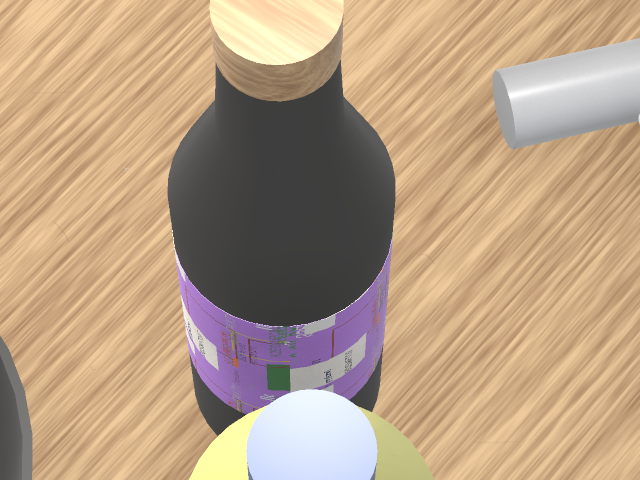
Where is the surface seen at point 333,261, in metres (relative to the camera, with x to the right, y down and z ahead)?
(0.003, 0.005, 0.553)

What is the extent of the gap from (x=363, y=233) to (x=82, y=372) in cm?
17.1

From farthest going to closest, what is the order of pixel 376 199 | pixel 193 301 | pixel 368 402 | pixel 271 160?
1. pixel 368 402
2. pixel 193 301
3. pixel 376 199
4. pixel 271 160

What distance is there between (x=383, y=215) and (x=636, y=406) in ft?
0.544

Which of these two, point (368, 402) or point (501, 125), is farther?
point (501, 125)

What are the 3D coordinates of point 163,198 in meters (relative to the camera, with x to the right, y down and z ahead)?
(-0.052, -0.014, 0.720)

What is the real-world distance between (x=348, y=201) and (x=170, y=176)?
53 mm

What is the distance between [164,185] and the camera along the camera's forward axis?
2.370 feet

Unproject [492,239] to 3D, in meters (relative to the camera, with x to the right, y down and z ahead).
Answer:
(0.057, 0.000, 0.715)

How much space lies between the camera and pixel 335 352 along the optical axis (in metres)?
0.605

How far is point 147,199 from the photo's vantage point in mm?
720

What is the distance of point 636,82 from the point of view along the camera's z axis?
0.711 m

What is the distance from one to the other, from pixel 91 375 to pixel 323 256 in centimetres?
16.7

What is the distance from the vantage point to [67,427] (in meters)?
0.687

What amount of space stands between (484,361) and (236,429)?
6.57 inches

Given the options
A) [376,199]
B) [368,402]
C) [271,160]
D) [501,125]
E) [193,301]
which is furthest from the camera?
[501,125]

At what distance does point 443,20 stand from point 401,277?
0.322ft

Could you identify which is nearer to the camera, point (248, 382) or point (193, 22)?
point (248, 382)

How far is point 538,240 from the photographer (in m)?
0.715

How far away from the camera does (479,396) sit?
0.692 metres

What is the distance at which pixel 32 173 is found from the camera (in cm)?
72.4

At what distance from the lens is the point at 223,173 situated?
0.534m
